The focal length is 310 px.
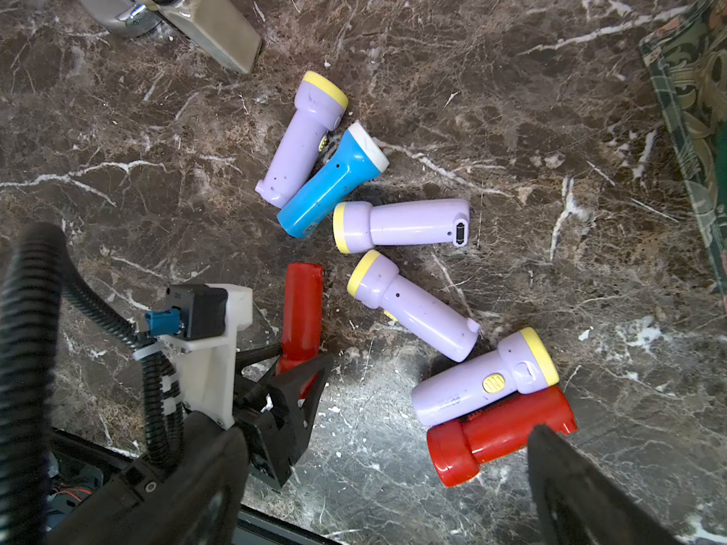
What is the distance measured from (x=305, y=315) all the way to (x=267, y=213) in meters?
0.12

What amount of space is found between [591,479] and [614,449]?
10.54 inches

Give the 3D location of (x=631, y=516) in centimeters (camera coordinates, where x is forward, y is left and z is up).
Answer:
(5.6, -5.3, -4.5)

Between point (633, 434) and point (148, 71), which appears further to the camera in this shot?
point (148, 71)

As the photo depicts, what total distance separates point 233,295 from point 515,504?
0.989 ft

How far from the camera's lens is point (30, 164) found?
1.466 feet

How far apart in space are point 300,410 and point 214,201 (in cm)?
24.5

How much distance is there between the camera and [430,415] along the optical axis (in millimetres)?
260

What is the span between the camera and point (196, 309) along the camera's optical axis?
19.7 cm

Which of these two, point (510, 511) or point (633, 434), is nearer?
point (633, 434)

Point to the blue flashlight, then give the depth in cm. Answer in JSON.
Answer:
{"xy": [331, 179], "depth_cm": 28.2}

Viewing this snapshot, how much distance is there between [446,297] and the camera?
0.29 meters

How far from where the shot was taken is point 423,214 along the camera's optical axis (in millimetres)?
261

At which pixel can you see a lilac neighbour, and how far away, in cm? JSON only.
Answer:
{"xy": [485, 373], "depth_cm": 24.6}

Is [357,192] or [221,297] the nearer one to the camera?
[221,297]

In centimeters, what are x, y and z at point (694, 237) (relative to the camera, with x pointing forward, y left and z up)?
(23.2, -27.5, 2.7)

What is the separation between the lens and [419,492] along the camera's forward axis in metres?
0.30

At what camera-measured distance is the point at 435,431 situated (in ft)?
0.87

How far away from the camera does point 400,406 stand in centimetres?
30.4
